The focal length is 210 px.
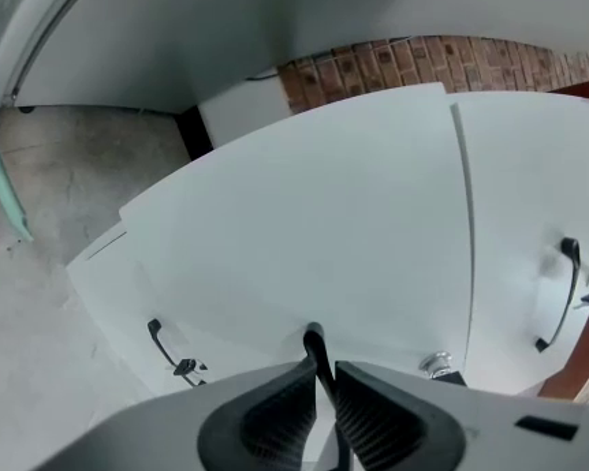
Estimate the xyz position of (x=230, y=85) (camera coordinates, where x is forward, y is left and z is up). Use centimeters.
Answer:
(55.6, 20.0, 44.9)

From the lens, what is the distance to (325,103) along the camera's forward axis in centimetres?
59.1

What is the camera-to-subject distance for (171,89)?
43.9 cm

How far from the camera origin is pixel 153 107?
48.0 cm

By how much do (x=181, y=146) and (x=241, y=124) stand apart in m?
0.200

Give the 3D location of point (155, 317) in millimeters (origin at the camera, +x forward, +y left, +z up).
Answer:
(199, 155, -85)

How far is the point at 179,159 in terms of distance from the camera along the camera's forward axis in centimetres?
59.1

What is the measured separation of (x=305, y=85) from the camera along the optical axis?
22.77 inches

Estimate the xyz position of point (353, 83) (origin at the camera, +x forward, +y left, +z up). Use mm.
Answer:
(556, -165, 474)

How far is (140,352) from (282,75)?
0.756m

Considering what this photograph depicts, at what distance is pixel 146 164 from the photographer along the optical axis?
469 mm

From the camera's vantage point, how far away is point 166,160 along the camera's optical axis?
0.537 metres

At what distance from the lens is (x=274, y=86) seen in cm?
56.6

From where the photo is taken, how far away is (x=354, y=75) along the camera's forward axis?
0.547 metres
